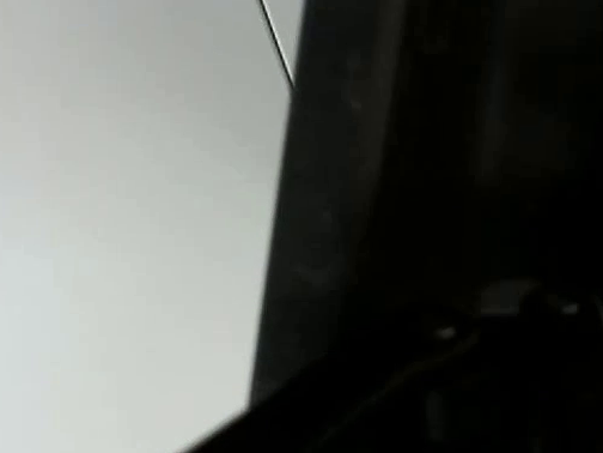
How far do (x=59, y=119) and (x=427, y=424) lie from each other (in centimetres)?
61.8

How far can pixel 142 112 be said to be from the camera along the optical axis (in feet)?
2.255

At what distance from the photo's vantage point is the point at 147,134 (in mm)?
689

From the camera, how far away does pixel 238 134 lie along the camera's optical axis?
2.237 ft

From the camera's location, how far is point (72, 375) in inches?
28.19

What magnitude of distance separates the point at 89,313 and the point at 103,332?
1.8 centimetres

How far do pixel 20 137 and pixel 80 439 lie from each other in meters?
0.236

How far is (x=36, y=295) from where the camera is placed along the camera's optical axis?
0.711m

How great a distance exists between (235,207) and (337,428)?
590 mm

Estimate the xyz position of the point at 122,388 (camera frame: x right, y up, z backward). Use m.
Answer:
(-0.134, -0.124, -0.714)

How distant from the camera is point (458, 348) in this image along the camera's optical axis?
11.8cm

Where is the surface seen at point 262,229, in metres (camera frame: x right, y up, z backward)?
(-0.028, -0.002, -0.689)

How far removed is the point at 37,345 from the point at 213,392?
0.138 metres

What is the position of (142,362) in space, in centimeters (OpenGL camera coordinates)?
(-11.9, -10.4, -71.0)

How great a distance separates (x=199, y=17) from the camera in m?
0.674

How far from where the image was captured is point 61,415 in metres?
0.721

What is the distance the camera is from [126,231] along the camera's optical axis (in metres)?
0.699
